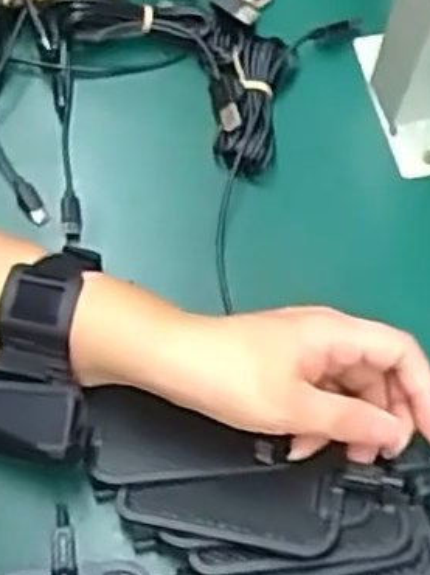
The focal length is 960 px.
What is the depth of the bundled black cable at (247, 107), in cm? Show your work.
Edges: (262, 36), (230, 174)
Physical size ~ 8.4 cm
Apparent size = sqrt((262 - 230)**2 + (174 - 36)**2) = 142 px
Depth = focal length * physical size / apparent size = 960 * 8.4 / 142 = 56.8 cm
